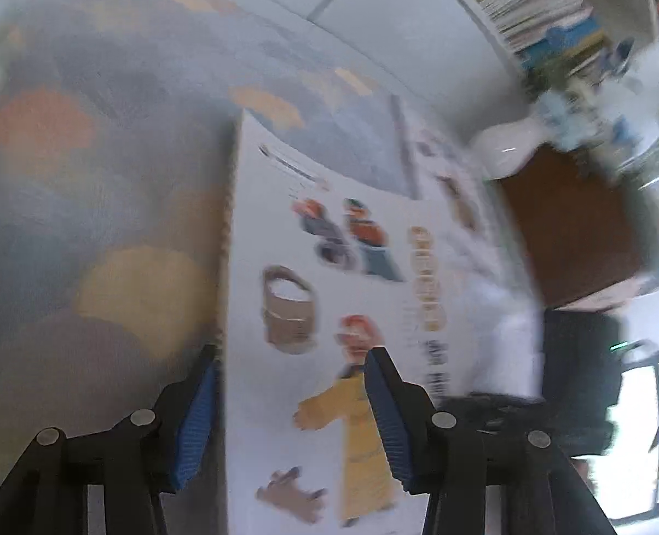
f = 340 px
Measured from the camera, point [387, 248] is 22 cm away.
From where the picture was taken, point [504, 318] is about 33 cm away.
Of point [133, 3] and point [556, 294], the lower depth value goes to point [133, 3].
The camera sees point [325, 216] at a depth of 19 cm.
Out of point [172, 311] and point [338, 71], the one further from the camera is point [338, 71].
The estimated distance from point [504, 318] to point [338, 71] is 32 cm.
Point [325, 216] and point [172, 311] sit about 11 cm from each other.
